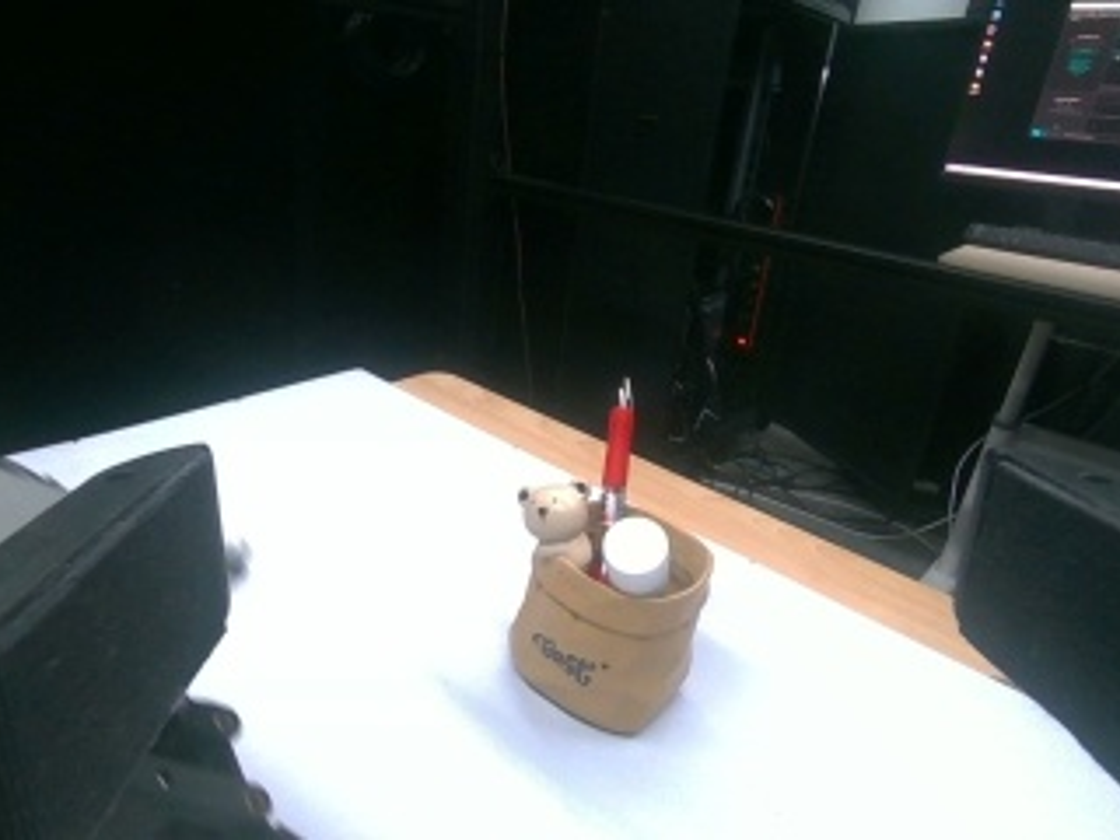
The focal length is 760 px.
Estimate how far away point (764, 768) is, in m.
0.326
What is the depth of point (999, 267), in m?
1.139
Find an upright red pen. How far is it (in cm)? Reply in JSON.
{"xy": [617, 453], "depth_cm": 35.9}
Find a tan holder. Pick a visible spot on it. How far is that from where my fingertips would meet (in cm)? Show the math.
Where the fingertips would meet: pixel (566, 464), depth ≈ 11.2 cm
Tan holder: pixel (610, 635), depth ≈ 31.3 cm
Forward = object depth − fingertip depth = 31.3 − 11.2 = 20.1 cm
Right of the fingertips ≈ 3.4 cm
Down from the fingertips ≈ 8.2 cm
Total distance = √(forward² + right² + down²) = √(20.1² + 3.4² + 8.2²) = 22.0 cm
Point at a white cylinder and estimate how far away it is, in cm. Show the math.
Pixel: (638, 558)
Edge pixels: (637, 516), (637, 593)
Size in the image = 593 − 516 = 77 px
Actual size ≈ 3.0 cm
Depth = focal length × actual size / size in the image = 760 × 3.0 / 77 = 29.6 cm
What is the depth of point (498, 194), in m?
1.521
